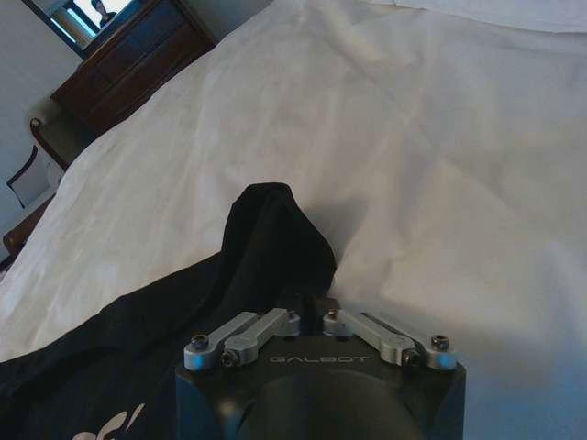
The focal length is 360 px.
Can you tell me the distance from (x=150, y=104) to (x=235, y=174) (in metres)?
0.82

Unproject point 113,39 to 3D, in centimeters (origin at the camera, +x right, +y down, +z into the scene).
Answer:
(-119.3, -124.1, 241.0)

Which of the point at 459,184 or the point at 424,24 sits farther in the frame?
the point at 424,24

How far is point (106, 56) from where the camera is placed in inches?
96.85

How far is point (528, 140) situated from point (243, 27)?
3.678 ft

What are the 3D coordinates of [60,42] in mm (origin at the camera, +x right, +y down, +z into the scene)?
(-1776, -1403, 2766)

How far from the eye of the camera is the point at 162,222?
1.523ft

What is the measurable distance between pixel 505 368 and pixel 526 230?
0.241ft

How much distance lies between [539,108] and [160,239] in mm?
393

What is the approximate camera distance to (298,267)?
10.16 inches

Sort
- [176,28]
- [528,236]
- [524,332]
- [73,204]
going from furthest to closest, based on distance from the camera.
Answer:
1. [176,28]
2. [73,204]
3. [528,236]
4. [524,332]

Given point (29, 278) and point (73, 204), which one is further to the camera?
point (73, 204)

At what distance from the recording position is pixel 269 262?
0.820 ft

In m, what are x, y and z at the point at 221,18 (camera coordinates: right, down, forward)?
(-0.548, -1.648, 2.876)

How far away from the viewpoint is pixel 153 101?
43.81 inches

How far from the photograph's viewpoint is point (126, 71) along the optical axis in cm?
253.1

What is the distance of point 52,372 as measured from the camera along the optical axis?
14.66 inches

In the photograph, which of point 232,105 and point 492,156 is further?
point 232,105

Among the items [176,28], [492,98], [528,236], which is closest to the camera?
[528,236]

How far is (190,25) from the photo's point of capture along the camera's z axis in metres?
2.44

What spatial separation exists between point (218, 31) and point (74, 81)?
45.99 inches

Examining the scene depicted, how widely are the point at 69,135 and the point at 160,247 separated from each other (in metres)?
2.86

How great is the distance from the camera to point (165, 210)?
0.48 m
